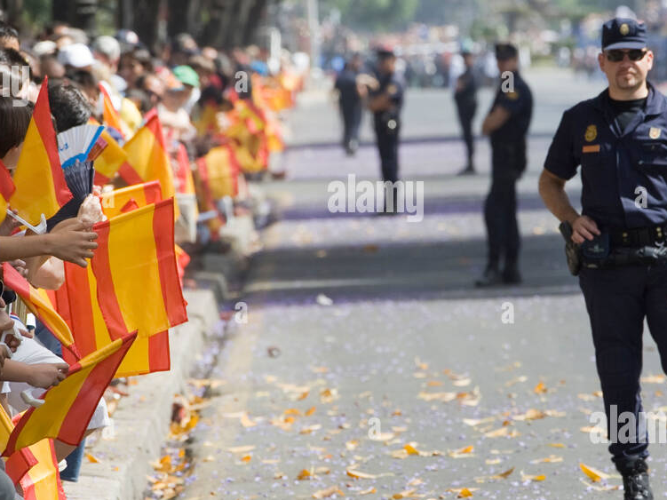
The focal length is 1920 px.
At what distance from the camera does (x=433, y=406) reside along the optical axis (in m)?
10.8

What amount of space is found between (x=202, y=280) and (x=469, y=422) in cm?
601

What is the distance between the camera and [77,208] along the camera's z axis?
8.09 m

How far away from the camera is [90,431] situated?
284 inches

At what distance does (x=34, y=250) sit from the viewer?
658cm

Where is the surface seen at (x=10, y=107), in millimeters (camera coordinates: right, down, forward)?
(-1160, -513, 6927)

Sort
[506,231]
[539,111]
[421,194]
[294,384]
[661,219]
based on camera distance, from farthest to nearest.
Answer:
1. [539,111]
2. [421,194]
3. [506,231]
4. [294,384]
5. [661,219]

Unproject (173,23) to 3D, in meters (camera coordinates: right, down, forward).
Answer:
(-2.37, -3.36, 28.54)

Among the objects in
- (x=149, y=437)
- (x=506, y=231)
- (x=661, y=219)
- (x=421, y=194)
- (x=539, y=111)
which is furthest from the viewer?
(x=539, y=111)

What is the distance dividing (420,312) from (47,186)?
7857 mm

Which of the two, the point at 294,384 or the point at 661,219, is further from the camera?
the point at 294,384

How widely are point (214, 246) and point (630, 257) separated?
10.9 meters

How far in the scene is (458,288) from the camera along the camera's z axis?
15.9 meters

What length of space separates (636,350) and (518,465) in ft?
4.86

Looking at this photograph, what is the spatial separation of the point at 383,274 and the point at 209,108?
14.5 ft

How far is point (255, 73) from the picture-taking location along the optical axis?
102 ft

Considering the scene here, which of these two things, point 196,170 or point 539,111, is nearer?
point 196,170

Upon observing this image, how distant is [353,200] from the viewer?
25154 mm

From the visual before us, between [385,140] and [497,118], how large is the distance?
7695 mm

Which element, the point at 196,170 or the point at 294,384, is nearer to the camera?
the point at 294,384

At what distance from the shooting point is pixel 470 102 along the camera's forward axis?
1149 inches

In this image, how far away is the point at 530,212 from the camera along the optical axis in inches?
885

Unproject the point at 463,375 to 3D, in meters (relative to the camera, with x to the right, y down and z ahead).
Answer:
(0.79, 0.76, 11.72)
